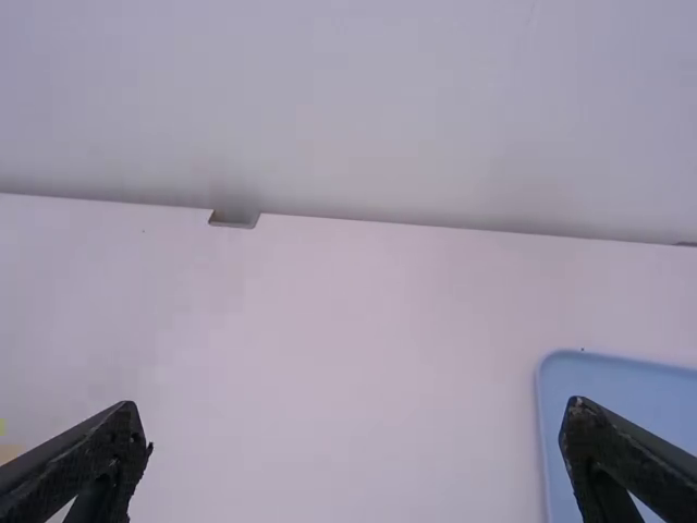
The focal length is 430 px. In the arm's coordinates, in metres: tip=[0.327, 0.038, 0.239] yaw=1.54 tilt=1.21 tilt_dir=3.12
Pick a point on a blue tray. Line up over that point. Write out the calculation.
Blue tray: pixel (655, 394)
Spot straight below the gripper: below the picture
Error right in the picture: about 0.267 m
Error up in the picture: about 0.138 m
Picture right, in the arm's axes = (cos(yaw), sin(yaw)) = (cos(1.54), sin(1.54)) = (0.031, 1.000)
Picture up, in the arm's axes = (-sin(yaw), cos(yaw)) = (-1.000, 0.031)
Move = error right * picture right + error up * picture up = 0.267 * (0.031, 1.000) + 0.138 * (-1.000, 0.031) = (-0.130, 0.271) m
Goal = tip + move = (0.327, 0.038) + (-0.130, 0.271) = (0.197, 0.309) m
Distance to move = sqrt((-0.130)^2 + 0.271^2) = 0.301 m
Already lined up (within 0.02 m)? 0.301 >= 0.02, so no
